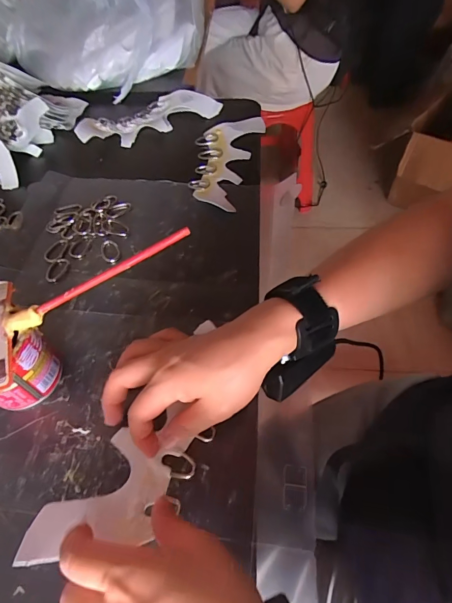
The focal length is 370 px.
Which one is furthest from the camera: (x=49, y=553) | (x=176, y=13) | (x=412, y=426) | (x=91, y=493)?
(x=176, y=13)

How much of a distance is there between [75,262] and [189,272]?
0.426 feet

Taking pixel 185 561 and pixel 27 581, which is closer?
pixel 185 561

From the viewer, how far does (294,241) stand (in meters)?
1.458

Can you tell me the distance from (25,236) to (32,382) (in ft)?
0.675

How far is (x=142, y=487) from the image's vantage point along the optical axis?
0.273 m

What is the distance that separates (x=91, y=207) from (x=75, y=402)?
0.813 feet

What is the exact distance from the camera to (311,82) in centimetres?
116.1

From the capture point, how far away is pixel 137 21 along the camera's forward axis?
605mm

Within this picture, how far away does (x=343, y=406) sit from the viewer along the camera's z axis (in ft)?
1.528

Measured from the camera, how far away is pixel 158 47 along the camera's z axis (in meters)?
0.617

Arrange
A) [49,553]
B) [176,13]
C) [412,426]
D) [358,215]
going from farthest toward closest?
1. [358,215]
2. [176,13]
3. [412,426]
4. [49,553]

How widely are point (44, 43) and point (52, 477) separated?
688 millimetres

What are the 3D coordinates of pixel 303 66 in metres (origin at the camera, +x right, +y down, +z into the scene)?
(0.229, -0.692, 1.095)

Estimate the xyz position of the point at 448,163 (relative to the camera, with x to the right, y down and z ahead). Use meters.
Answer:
(0.770, -0.477, 1.289)

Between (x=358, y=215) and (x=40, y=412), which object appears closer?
(x=40, y=412)

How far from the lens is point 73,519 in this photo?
0.854 feet

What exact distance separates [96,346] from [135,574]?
203 millimetres

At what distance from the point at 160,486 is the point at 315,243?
1306mm

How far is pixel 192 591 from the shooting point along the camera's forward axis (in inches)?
7.01

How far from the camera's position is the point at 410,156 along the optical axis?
1334mm

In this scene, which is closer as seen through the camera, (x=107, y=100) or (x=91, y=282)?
(x=91, y=282)

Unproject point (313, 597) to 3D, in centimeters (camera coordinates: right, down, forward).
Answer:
(7.8, 26.3, 33.1)
